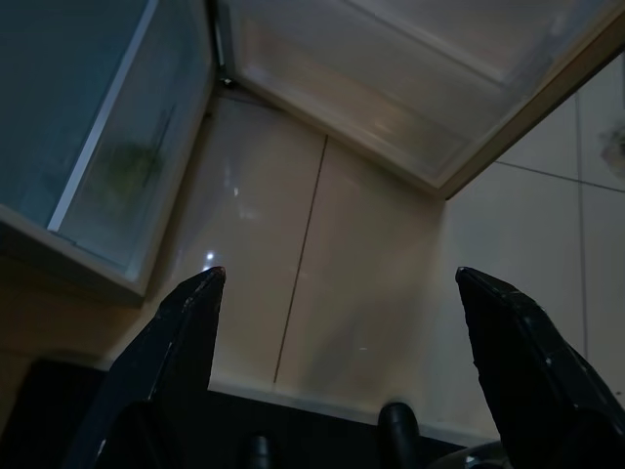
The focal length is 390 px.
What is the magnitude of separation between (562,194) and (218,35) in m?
0.802

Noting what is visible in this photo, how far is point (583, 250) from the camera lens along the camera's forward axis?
850 millimetres

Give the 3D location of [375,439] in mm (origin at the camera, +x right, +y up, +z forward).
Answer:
(107, -356, 682)

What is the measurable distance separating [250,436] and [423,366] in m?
0.333

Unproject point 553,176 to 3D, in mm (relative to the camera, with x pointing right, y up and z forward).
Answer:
(546, 137, 887)

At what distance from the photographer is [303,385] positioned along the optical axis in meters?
0.688

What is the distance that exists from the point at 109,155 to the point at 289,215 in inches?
14.30

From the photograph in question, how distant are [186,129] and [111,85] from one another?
25.0 centimetres

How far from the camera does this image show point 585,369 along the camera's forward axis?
0.227 ft

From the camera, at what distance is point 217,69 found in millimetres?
788

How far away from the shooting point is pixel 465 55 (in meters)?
0.463

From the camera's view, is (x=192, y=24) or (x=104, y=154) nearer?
(x=104, y=154)

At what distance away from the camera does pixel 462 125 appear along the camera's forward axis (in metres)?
0.581

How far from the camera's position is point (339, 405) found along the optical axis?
688 mm

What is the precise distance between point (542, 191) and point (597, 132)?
0.228 meters

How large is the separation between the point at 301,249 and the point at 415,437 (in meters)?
0.388

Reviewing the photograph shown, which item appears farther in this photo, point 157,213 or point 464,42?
point 157,213

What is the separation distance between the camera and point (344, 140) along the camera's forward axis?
828 millimetres

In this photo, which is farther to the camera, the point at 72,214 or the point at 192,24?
the point at 192,24

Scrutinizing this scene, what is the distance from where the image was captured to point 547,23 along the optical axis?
40.3cm

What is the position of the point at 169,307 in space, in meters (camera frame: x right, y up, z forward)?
(-0.031, -0.015, 0.083)
